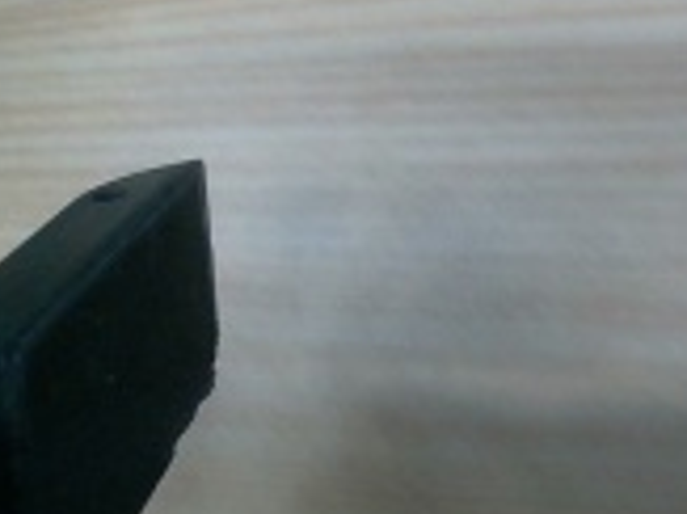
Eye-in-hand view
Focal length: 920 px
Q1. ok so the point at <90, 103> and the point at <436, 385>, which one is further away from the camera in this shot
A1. The point at <90, 103>

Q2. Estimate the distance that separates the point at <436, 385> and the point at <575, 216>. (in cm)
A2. 3 centimeters

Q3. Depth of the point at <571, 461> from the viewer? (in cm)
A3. 11 centimeters

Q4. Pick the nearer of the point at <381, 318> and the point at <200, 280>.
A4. The point at <200, 280>

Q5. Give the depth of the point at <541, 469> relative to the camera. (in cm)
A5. 11 centimeters

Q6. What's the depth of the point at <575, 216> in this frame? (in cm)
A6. 12 centimeters

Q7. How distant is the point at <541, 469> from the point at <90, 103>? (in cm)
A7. 9 centimeters

